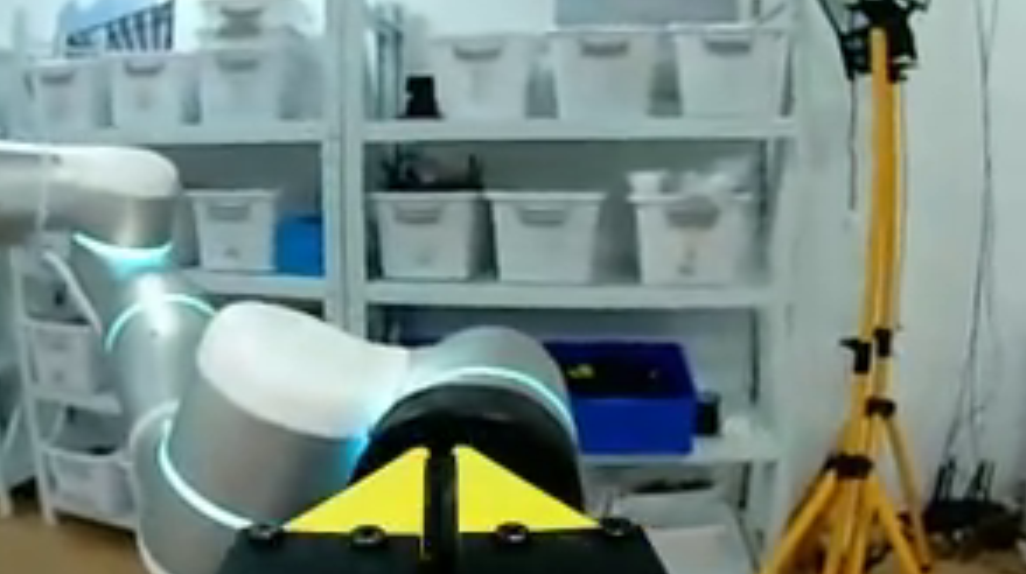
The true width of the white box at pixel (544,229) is 0.25m.
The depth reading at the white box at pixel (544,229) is 1.82m.
